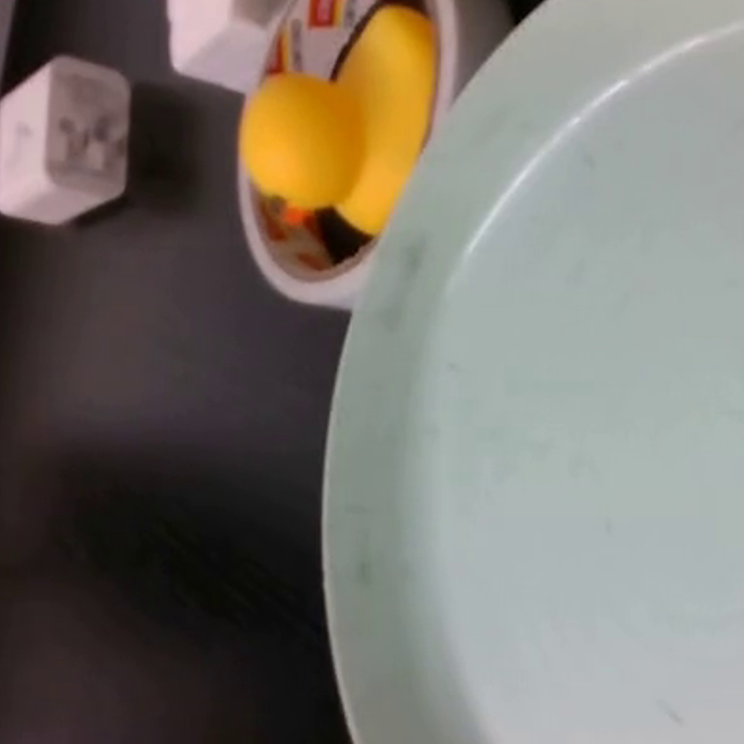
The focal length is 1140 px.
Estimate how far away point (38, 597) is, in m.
0.442
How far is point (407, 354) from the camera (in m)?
0.276
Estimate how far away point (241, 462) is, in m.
0.341
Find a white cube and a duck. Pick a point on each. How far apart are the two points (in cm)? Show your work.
White cube: pixel (63, 133), depth ~ 40.3 cm
Duck: pixel (334, 114), depth ~ 26.7 cm
Difference across the image ~ 12.1 cm
Depth difference = 40.3 - 26.7 = 13.6 cm
Total distance = sqrt(difference across the image**2 + depth difference**2) = sqrt(12.1**2 + 13.6**2) = 18.2 cm
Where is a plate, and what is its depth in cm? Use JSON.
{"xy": [743, 426], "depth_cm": 21.6}
